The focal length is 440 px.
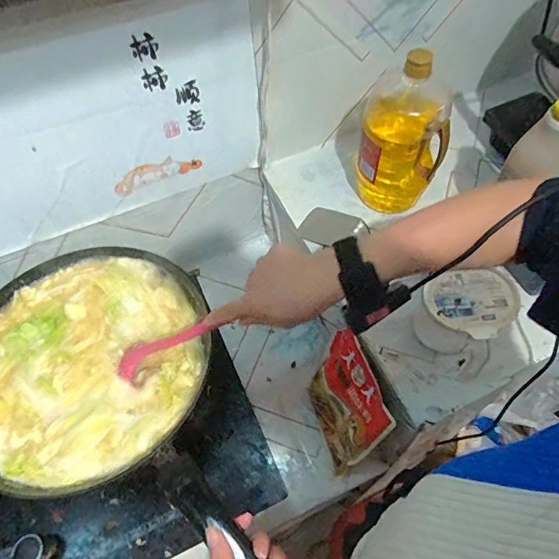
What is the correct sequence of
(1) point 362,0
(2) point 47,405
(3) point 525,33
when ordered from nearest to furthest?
(2) point 47,405 < (1) point 362,0 < (3) point 525,33

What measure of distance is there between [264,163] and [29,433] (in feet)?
1.644

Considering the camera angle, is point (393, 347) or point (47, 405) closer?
point (47, 405)

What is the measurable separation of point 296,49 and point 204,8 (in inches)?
5.67

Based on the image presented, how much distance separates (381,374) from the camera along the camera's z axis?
561 millimetres

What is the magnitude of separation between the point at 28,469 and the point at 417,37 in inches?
29.41

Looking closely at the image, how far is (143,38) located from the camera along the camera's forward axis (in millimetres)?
512

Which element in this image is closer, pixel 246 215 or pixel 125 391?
pixel 125 391

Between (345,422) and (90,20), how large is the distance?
0.598m

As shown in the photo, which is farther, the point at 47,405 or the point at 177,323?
the point at 177,323

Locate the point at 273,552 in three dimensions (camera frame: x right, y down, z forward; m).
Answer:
(-0.005, 0.234, 0.373)

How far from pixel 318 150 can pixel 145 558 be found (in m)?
0.642

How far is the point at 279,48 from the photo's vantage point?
596mm

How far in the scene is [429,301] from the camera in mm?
509

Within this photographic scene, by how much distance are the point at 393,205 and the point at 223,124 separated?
282 millimetres

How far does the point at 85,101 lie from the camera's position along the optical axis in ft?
1.807

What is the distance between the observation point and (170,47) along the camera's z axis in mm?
530

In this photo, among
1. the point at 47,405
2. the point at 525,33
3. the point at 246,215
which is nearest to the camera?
the point at 47,405

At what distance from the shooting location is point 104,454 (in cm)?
48.8

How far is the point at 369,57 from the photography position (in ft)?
2.124

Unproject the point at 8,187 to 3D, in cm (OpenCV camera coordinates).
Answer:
(-35.4, -12.0, 59.2)

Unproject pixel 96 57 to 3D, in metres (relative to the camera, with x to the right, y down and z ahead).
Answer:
(-0.211, -0.256, 0.518)

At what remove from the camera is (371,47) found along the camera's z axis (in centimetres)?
63.3
